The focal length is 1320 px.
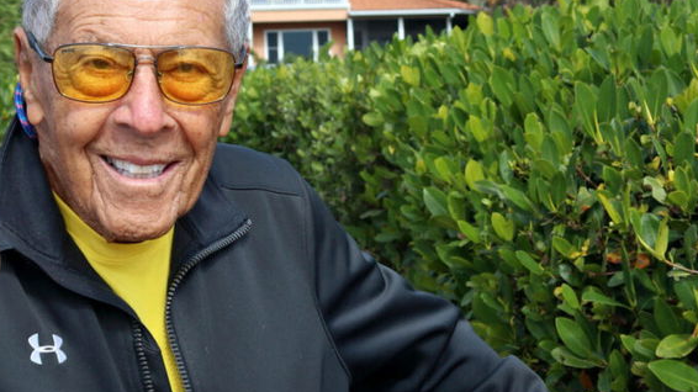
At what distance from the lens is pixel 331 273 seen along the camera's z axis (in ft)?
7.93

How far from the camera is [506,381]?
7.87 ft

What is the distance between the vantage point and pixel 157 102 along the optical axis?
85.4 inches

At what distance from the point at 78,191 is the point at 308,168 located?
4.82 meters

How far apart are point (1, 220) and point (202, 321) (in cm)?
36

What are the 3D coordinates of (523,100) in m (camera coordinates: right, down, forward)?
(0.41, -0.22, 3.13)

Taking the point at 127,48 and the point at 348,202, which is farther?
the point at 348,202

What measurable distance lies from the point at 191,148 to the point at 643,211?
2.62 ft

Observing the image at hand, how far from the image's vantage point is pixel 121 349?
2.09 meters

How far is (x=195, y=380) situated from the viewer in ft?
6.96

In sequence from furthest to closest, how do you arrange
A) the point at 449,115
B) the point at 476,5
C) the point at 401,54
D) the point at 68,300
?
the point at 476,5 → the point at 401,54 → the point at 449,115 → the point at 68,300

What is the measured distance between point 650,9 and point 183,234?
195 cm

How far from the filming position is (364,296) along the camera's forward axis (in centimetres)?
244

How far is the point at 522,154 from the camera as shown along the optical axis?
2918mm

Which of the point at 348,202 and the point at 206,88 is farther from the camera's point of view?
the point at 348,202

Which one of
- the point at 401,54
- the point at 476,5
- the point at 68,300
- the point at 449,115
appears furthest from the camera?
the point at 476,5

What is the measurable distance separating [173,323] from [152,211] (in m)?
0.19

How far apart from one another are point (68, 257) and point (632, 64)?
1.45 m

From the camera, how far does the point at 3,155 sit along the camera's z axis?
88.5 inches

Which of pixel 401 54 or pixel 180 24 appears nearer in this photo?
pixel 180 24

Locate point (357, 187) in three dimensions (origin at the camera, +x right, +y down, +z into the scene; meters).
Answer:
(0.03, -0.03, 5.78)

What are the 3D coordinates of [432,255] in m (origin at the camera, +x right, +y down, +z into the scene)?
(0.23, 0.17, 3.67)

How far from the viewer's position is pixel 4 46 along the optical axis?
943 inches
